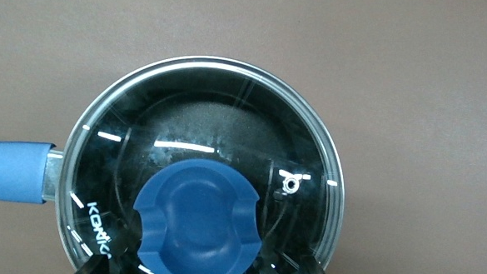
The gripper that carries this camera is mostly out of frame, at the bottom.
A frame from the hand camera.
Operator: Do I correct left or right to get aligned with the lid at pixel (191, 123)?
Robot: Left
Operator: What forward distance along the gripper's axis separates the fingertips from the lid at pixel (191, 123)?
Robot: 5.9 cm
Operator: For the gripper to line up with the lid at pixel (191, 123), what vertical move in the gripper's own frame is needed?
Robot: Up: 6.8 cm
